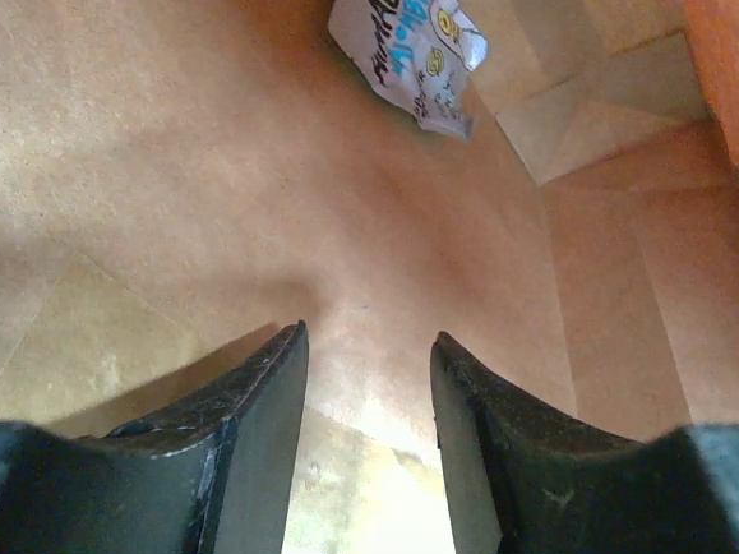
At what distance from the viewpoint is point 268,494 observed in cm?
10.0

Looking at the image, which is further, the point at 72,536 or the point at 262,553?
the point at 262,553

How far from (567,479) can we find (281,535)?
9.0cm

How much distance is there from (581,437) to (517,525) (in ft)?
0.057

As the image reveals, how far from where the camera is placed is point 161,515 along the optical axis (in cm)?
5.5

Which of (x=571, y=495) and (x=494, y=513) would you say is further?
(x=494, y=513)

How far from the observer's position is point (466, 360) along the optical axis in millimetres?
117

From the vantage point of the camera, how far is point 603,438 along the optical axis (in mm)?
72

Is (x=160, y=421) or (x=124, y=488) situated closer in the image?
(x=124, y=488)

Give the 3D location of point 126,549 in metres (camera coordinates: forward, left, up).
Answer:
(0.051, 0.025, -0.028)

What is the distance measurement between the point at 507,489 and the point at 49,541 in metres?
0.052

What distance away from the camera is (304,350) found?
14.9 centimetres

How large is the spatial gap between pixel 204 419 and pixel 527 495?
0.169 feet

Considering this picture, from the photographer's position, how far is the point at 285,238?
171 millimetres

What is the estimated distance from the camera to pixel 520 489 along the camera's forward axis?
6.0 centimetres

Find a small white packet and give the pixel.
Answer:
[412, 38]

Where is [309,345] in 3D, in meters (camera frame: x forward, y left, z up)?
(0.167, 0.020, -0.023)

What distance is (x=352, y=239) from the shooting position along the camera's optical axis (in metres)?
0.196
